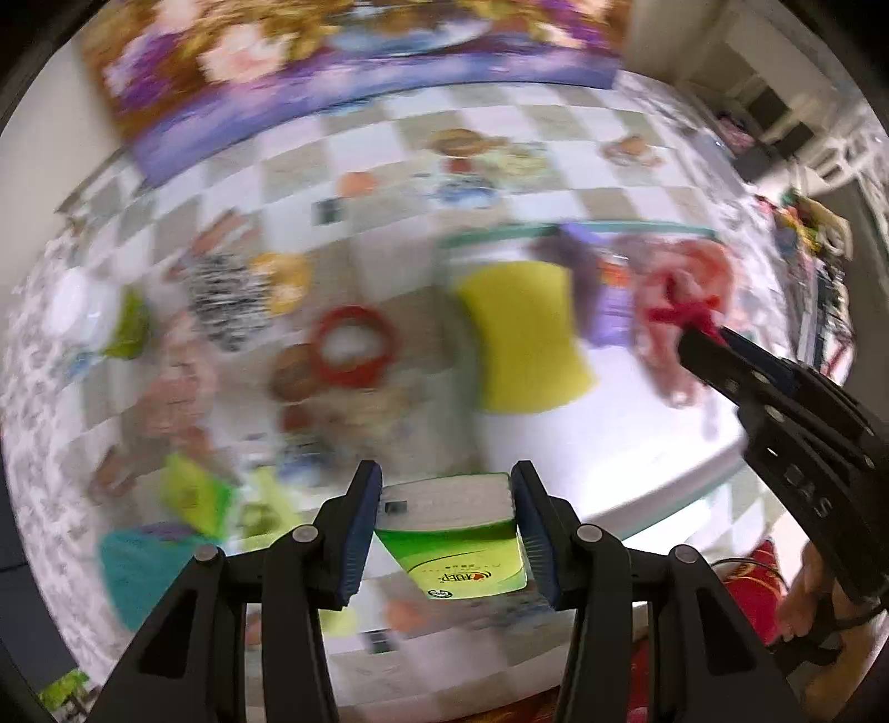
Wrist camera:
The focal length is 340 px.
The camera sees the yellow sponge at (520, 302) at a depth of 8.1 inches.
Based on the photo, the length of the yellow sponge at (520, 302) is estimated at 3.8 inches.
